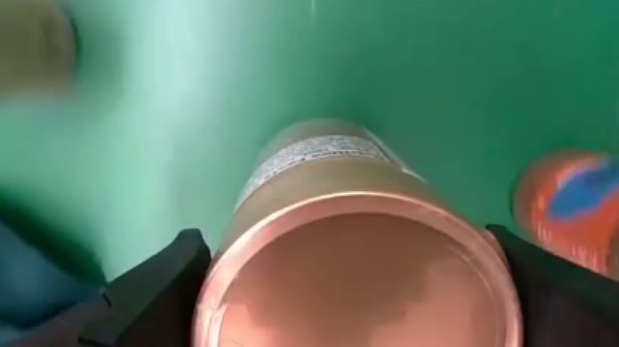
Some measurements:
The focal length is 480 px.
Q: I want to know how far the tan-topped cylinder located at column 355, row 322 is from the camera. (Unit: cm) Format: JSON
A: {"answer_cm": 8.8}
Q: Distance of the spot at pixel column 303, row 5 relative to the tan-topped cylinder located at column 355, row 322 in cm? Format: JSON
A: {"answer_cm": 14.0}
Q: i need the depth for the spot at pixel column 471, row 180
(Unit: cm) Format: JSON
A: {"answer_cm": 21.2}
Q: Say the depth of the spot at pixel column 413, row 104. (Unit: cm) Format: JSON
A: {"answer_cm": 20.3}
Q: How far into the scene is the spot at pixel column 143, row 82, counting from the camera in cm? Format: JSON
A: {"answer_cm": 19.3}
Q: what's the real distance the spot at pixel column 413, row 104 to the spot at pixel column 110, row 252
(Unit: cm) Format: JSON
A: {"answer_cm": 14.5}
